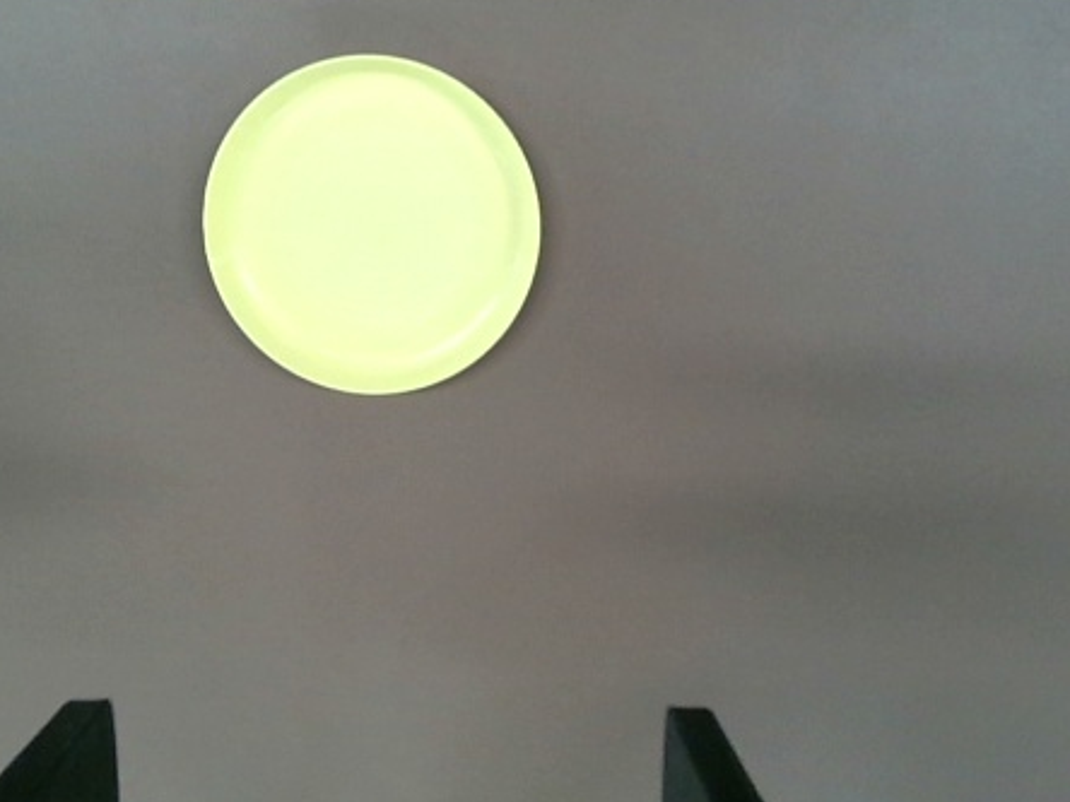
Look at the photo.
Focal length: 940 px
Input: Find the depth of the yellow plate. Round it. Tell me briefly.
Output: About 52 centimeters from the camera.
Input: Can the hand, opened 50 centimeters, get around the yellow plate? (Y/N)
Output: Y.
